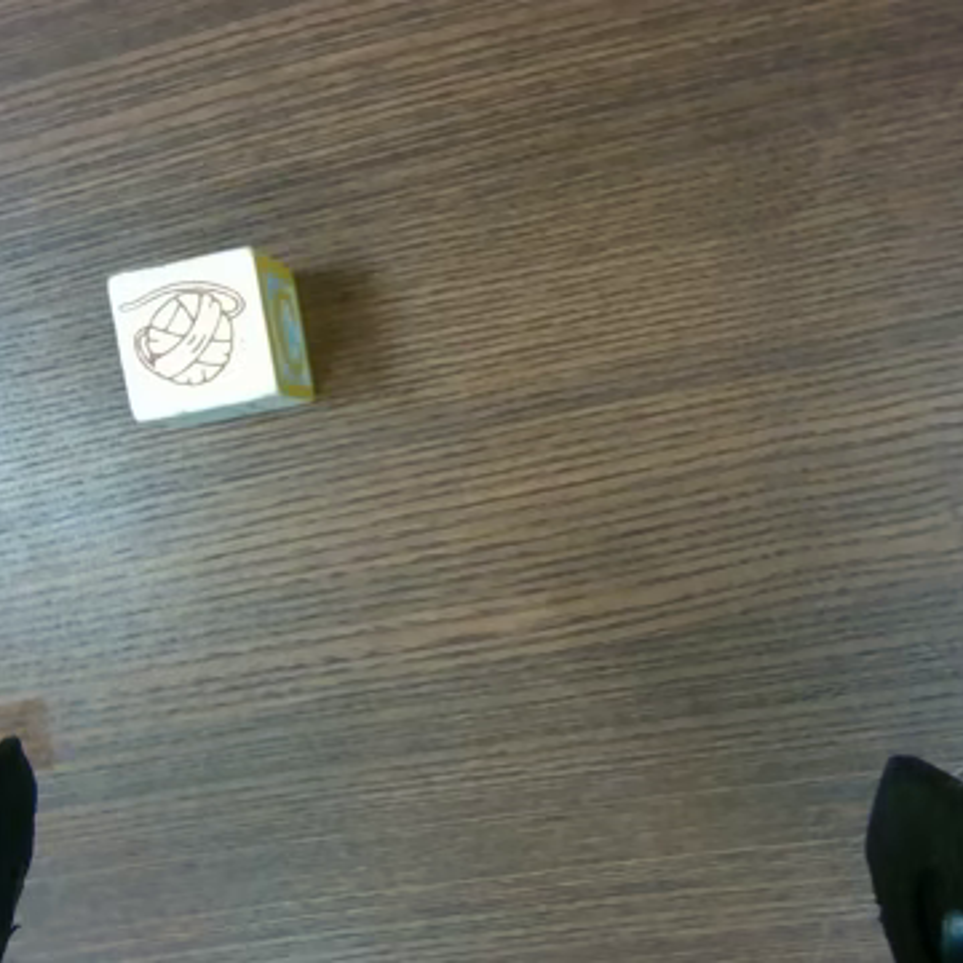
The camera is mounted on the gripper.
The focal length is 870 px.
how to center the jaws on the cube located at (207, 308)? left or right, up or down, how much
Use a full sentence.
The gripper is lined up with the cube located at (207, 308) once it moves 48 mm left and 31 mm up.

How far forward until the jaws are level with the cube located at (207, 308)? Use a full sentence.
The fingertips would draw level with the cube located at (207, 308) after a forward move of 95 mm.

